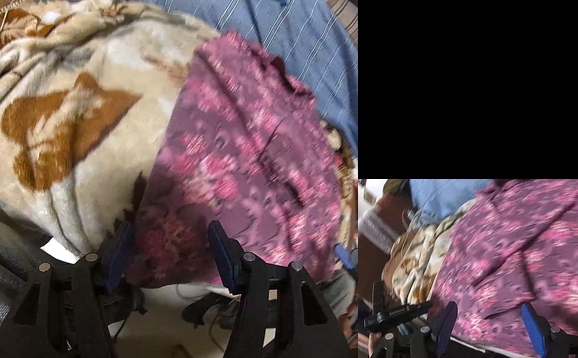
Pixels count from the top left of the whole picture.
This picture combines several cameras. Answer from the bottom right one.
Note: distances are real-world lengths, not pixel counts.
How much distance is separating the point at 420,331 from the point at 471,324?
6.70 inches

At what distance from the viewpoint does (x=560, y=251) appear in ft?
0.51

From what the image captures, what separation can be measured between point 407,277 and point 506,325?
0.50m

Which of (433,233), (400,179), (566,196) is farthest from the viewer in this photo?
(400,179)

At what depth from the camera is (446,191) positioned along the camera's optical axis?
577 mm

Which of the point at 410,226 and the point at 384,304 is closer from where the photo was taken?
the point at 384,304

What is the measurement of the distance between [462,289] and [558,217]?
243mm

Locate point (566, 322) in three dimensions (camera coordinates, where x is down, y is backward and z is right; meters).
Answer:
(0.066, -0.115, 0.116)

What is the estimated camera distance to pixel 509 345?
0.16m

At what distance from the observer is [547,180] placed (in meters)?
0.24

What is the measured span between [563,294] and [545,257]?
0.06 meters

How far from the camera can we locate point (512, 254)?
0.20m

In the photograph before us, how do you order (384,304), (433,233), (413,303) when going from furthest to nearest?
(433,233) → (413,303) → (384,304)

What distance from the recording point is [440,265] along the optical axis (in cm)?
42.6

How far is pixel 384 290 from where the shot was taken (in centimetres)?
26.0

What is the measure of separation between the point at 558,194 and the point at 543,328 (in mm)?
270

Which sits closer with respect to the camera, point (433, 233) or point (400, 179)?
point (433, 233)

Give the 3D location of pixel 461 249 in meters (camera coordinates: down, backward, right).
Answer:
(-0.050, -0.340, -0.017)

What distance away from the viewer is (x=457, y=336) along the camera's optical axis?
262mm

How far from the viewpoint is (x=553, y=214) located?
0.602 ft

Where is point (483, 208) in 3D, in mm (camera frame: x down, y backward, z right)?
(-187, -378, 45)

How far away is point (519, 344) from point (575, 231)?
0.621 ft

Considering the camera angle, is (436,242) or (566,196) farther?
(436,242)
